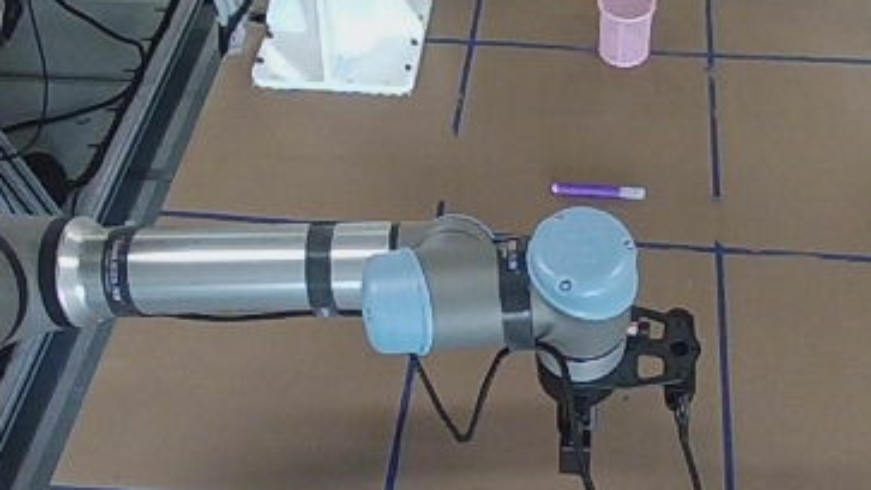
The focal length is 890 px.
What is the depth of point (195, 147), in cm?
134.6
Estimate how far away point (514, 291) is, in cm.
61.1
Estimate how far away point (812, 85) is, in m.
1.439
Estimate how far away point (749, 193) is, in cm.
130.3
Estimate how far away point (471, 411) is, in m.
1.099
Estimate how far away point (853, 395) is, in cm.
111.5
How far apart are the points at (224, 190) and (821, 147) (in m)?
0.896
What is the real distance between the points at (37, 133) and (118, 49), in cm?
37.5
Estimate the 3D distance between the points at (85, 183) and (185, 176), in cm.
113.7
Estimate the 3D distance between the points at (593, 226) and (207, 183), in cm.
88.7
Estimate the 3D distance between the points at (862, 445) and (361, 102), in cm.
89.1
